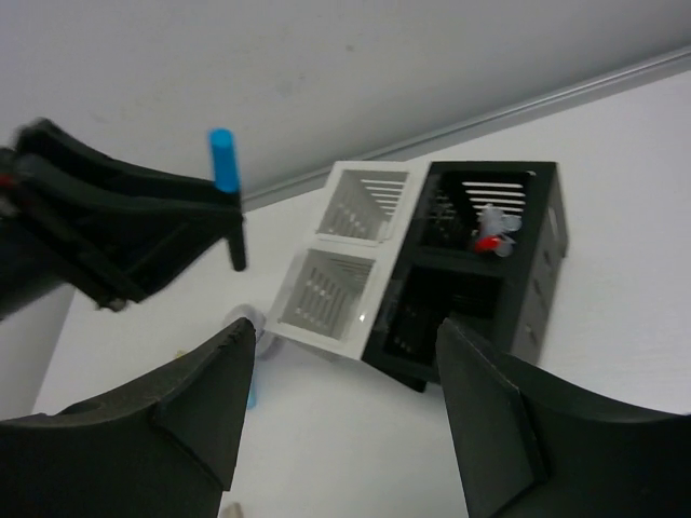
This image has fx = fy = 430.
Ignoring sideways offset, the blue-ended highlighter located at (x=221, y=142) is ahead of the fingertips along the tool axis by 145 mm.
To reach the blue-ended highlighter located at (x=221, y=142), the hand has to go left.
